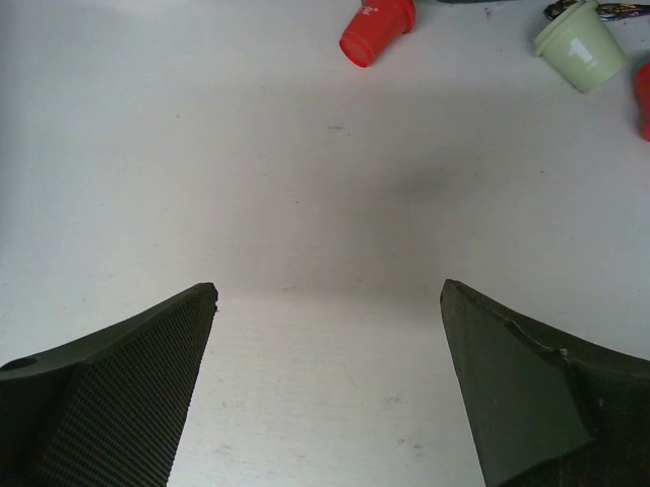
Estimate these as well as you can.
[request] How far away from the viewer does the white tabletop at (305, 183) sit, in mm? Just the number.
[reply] 247
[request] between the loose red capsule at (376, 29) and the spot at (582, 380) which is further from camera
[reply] loose red capsule at (376, 29)
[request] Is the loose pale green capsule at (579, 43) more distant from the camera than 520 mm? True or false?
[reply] false
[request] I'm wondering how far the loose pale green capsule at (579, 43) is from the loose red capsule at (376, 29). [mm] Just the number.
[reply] 111
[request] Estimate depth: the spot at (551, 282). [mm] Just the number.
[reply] 215
